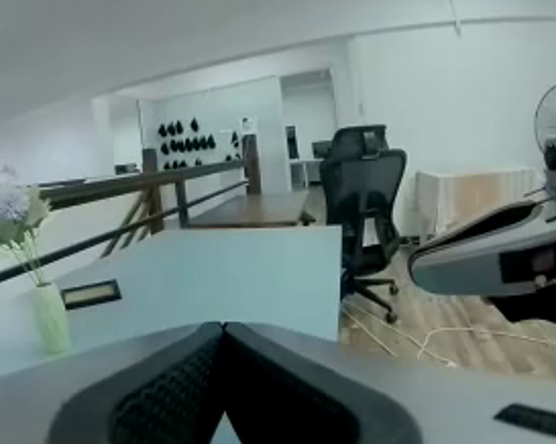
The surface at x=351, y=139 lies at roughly 156 cm from the camera.
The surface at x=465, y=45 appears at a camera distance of 257 cm.
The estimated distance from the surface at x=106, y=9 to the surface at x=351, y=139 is 344 cm.
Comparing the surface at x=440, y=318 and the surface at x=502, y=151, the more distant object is the surface at x=502, y=151.
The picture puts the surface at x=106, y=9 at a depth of 278 cm.
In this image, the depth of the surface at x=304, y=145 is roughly 472 cm.
